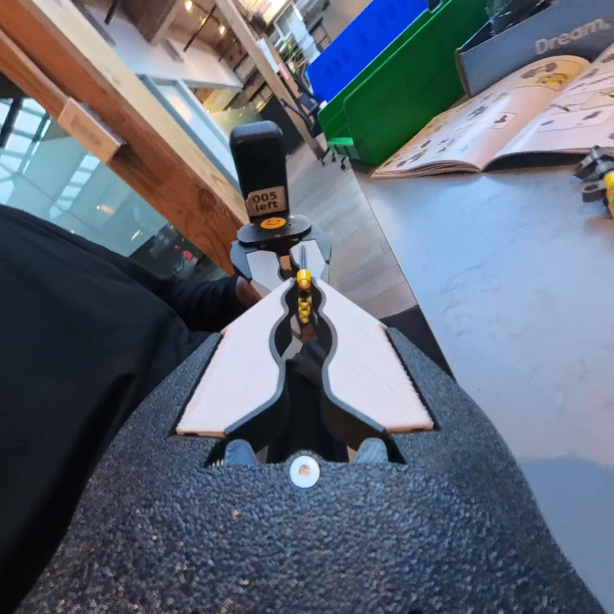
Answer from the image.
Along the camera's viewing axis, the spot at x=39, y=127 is 291.4 cm out.
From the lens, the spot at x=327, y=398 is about 7.2 cm away.
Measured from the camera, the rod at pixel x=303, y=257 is 21.4 cm away.
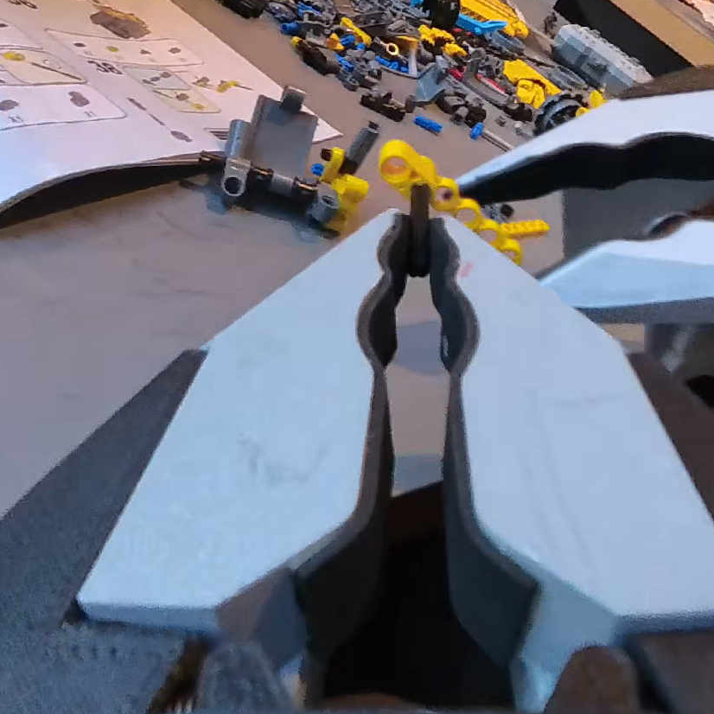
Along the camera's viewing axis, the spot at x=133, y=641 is 6.7 cm out.
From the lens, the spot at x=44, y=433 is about 15.5 cm away.
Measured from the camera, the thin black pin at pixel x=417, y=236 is 13.4 cm away.
